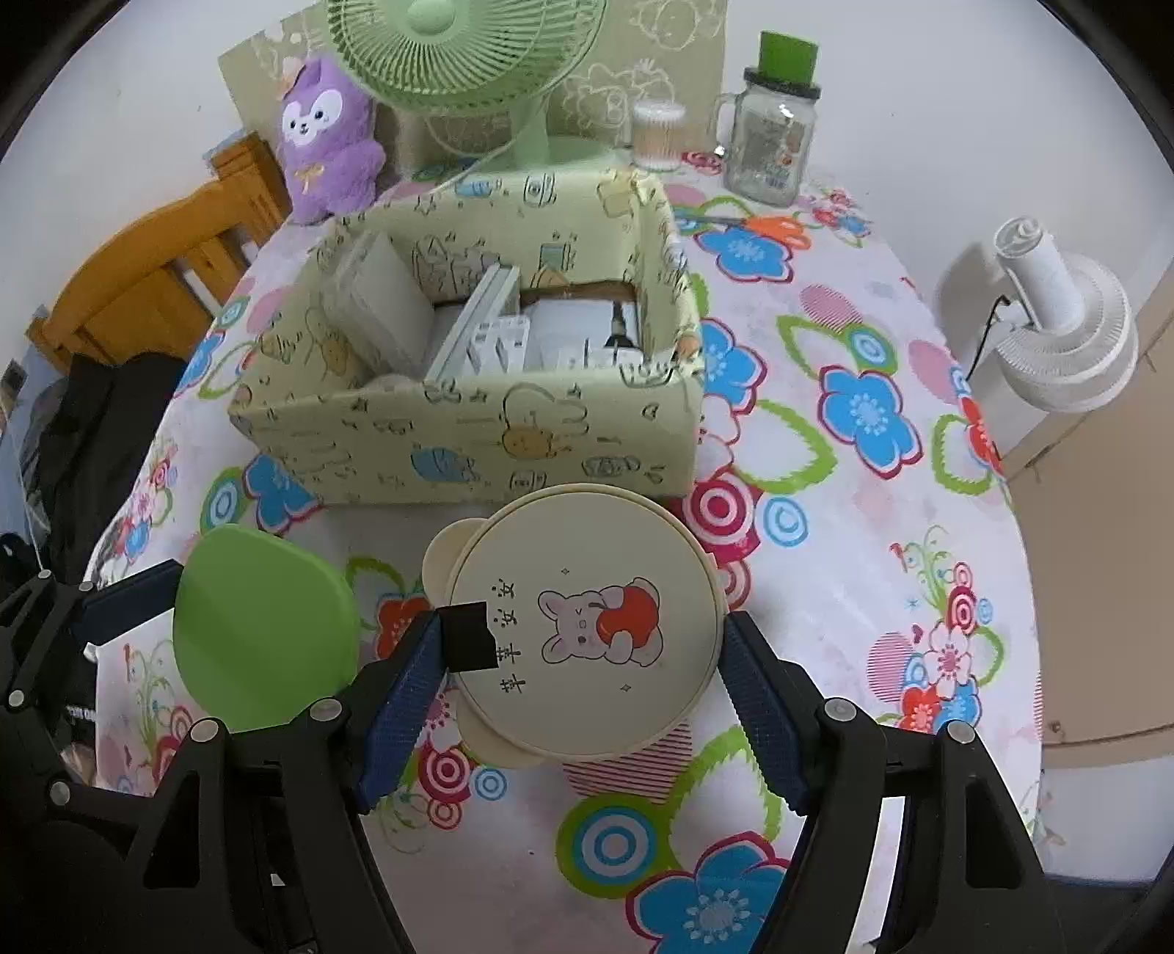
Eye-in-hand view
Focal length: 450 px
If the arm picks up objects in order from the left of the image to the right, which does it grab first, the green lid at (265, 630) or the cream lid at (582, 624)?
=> The green lid
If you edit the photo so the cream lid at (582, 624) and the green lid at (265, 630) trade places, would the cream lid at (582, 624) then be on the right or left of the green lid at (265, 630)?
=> Left
